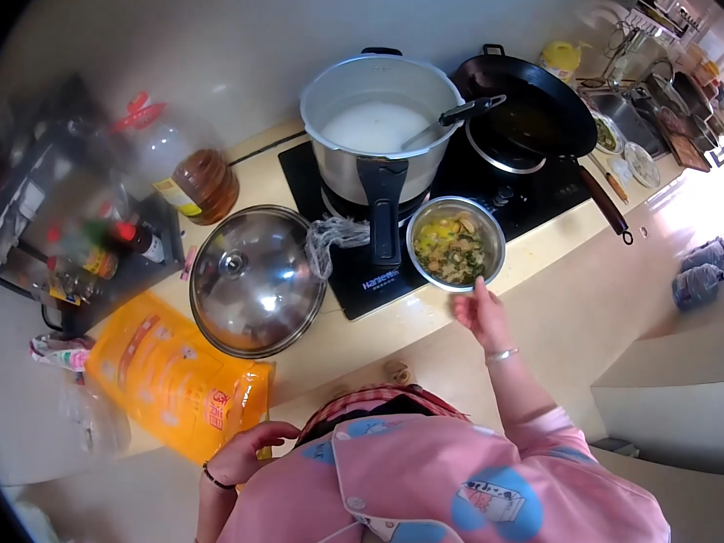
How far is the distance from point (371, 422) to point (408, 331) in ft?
0.91

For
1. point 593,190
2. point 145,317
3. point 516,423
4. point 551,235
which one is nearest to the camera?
point 516,423

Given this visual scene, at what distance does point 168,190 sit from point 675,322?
9.429 feet

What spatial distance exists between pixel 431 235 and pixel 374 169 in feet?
0.84

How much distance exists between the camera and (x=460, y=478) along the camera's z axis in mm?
184

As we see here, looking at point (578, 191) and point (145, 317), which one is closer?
point (145, 317)

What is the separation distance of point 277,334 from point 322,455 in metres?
0.36

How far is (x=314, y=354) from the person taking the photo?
56.3cm

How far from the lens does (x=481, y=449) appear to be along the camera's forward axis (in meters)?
0.21

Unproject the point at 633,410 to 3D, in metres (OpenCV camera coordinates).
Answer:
(1.348, 0.739, 0.936)

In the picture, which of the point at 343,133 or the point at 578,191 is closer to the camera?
the point at 343,133

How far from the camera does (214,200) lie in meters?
0.61

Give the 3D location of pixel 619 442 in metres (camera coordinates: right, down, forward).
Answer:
(1.334, 0.952, 0.972)

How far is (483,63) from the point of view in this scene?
22.37 inches

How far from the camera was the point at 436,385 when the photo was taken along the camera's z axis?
1.29 m

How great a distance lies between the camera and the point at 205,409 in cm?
45.4

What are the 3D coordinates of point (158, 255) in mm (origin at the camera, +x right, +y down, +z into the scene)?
(-457, -33, 558)

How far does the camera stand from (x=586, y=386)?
1164 mm

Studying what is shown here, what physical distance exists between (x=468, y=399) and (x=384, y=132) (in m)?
1.28

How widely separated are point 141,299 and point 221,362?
0.917 ft

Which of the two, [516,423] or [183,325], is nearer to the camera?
[516,423]

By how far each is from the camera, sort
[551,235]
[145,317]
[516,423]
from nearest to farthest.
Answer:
[516,423] → [145,317] → [551,235]

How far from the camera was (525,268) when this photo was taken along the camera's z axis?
59.5cm
